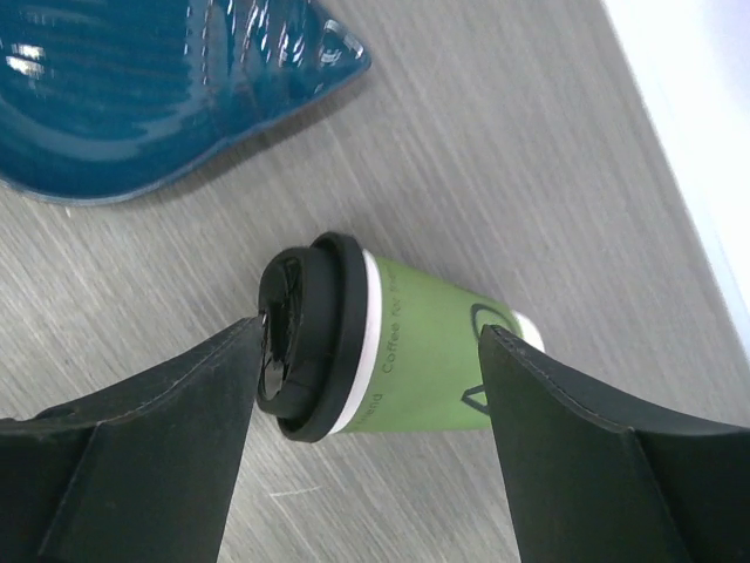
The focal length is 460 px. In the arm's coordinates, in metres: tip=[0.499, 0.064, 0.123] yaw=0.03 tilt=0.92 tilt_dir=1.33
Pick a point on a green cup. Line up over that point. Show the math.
Green cup: at (370, 337)
Going straight down, the gripper lands at: (345, 327)
Error right in the picture ≈ 0.011 m
Error up in the picture ≈ -0.004 m
Picture right, in the arm's axes = (cos(yaw), sin(yaw)) = (cos(0.03), sin(0.03)) = (1.000, 0.030)
Picture up, in the arm's axes = (-sin(yaw), cos(yaw)) = (-0.030, 1.000)
Move = error right * picture right + error up * picture up = 0.011 * (1.000, 0.030) + (-0.004) * (-0.030, 1.000) = (0.011, -0.004) m
Target = tip + move = (0.499, 0.064) + (0.011, -0.004) = (0.510, 0.060) m
Distance to move = sqrt(0.011^2 + (-0.004)^2) = 0.012 m
Lined up already (within 0.02 m)? 0.012 < 0.02, so yes
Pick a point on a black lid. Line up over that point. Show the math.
Black lid: at (313, 286)
Going straight down, the gripper lands at: (345, 327)
Error right in the picture ≈ -0.011 m
Error up in the picture ≈ 0.015 m
Picture right, in the arm's axes = (cos(yaw), sin(yaw)) = (cos(0.03), sin(0.03)) = (1.000, 0.030)
Picture up, in the arm's axes = (-sin(yaw), cos(yaw)) = (-0.030, 1.000)
Move = error right * picture right + error up * picture up = -0.011 * (1.000, 0.030) + 0.015 * (-0.030, 1.000) = (-0.011, 0.015) m
Target = tip + move = (0.499, 0.064) + (-0.011, 0.015) = (0.488, 0.079) m
Distance to move = sqrt((-0.011)^2 + 0.015^2) = 0.019 m
Lined up already (within 0.02 m)? 0.019 < 0.02, so yes
